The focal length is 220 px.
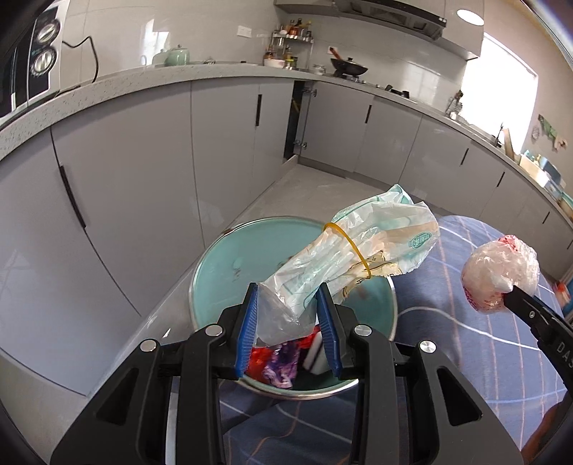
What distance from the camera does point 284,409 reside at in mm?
220

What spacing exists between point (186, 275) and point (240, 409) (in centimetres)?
66.2

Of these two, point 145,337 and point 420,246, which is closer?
point 420,246

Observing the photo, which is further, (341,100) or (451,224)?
(341,100)

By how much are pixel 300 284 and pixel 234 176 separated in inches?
34.71

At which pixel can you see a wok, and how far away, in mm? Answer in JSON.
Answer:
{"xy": [349, 66], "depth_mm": 1305}

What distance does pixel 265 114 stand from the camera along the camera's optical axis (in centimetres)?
93.1

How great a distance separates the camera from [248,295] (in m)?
0.105

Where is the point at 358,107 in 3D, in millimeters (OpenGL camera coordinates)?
(524, 934, -1358)

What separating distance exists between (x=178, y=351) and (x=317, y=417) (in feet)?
0.711

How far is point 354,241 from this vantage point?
0.128 m

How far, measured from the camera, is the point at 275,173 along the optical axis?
4.536ft

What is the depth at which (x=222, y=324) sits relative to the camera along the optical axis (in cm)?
8.3

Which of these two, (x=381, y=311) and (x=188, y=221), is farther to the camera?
(x=188, y=221)

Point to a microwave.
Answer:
[32, 60]

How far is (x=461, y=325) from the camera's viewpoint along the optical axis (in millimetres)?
175

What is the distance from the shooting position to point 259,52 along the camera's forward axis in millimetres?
1399

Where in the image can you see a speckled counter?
(107, 85)

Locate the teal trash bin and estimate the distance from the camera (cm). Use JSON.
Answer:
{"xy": [222, 264], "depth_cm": 26.9}

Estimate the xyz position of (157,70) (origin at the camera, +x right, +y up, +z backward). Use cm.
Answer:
(-28.4, 36.2, -31.9)

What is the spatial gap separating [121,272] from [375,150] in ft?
5.642
